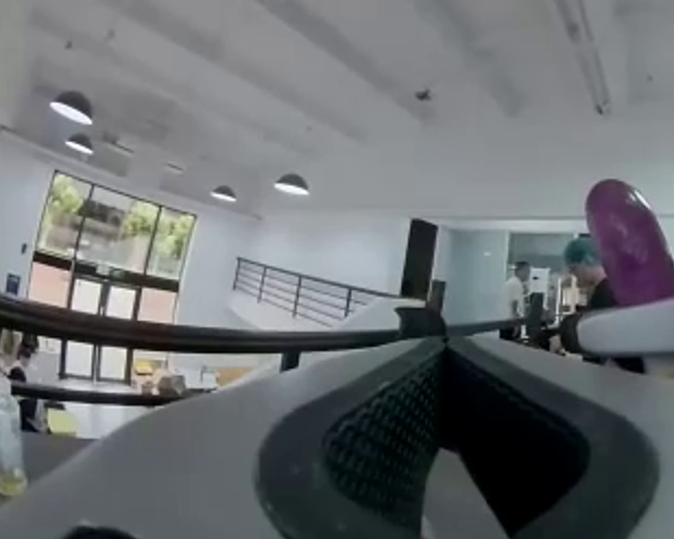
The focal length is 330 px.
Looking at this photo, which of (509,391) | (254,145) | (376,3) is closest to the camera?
(509,391)

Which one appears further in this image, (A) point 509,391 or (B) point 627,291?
(B) point 627,291

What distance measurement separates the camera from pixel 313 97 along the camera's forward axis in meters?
4.184

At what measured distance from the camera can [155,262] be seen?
6.018 m

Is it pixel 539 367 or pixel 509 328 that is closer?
pixel 539 367

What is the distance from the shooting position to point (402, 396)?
0.091 metres

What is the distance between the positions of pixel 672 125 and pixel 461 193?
269.0cm

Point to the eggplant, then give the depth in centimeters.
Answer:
(631, 249), 15.0 centimeters

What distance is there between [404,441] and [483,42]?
3496mm

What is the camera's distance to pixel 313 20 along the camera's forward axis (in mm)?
2809

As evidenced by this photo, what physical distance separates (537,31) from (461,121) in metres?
1.860

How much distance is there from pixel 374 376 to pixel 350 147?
5.424m

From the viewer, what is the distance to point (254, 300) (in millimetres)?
6058

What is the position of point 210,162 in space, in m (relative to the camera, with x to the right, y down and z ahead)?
(-2.471, -1.880, 6.164)

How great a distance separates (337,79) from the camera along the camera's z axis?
370.3cm

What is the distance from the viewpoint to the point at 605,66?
186.1 centimetres

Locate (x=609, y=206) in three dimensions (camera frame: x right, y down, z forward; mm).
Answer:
(172, -31, 160)

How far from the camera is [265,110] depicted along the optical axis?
15.064 ft
